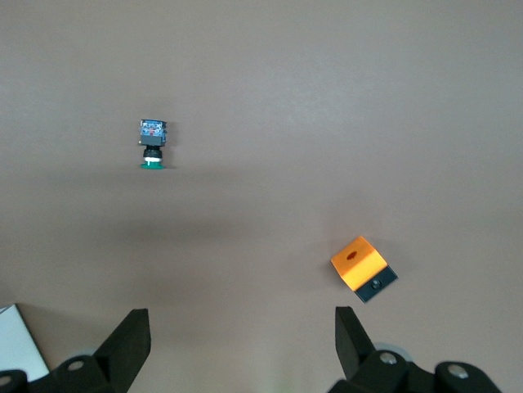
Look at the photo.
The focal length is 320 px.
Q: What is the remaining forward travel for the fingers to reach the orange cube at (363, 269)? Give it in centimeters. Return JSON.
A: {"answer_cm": 33.3}
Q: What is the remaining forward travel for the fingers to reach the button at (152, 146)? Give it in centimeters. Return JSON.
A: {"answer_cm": 36.3}
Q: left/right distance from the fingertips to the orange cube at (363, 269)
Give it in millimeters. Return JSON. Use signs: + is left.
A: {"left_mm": -174}
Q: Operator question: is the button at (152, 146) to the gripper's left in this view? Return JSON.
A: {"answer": true}
